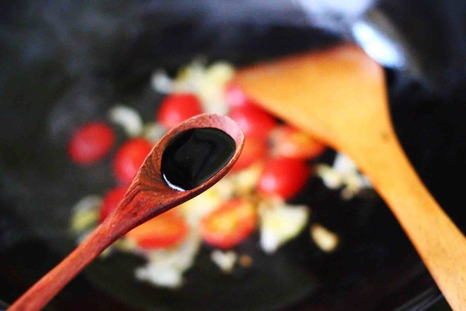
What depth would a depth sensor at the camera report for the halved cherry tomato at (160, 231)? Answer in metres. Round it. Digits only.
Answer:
0.30
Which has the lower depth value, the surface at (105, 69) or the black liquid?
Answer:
black liquid
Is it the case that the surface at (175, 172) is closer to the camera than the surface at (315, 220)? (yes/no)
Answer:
Yes
